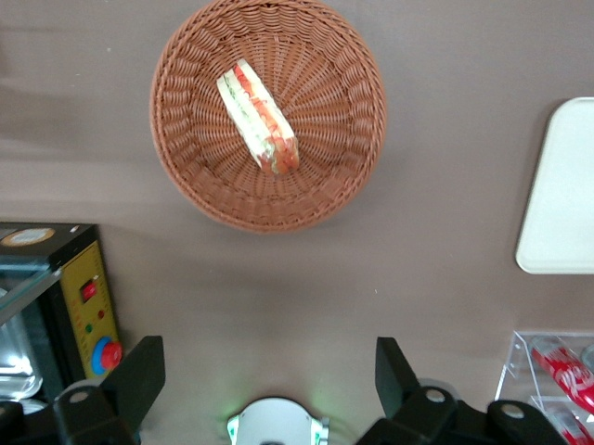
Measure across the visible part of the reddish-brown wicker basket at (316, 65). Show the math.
True size ≈ 28.9 cm
Edges: (151, 116), (385, 116)
Size in the image = 385 - 151 = 234 px
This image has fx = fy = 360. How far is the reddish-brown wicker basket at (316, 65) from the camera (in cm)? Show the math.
Distance from the camera = focal length × true size / size in the image = 360 × 28.9 / 234 = 44.5 cm
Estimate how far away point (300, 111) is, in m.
0.482
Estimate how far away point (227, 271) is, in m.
0.590
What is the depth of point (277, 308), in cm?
61.6
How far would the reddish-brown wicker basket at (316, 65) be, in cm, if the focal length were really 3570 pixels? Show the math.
Distance from the camera = focal length × true size / size in the image = 3570 × 28.9 / 234 = 440.9 cm
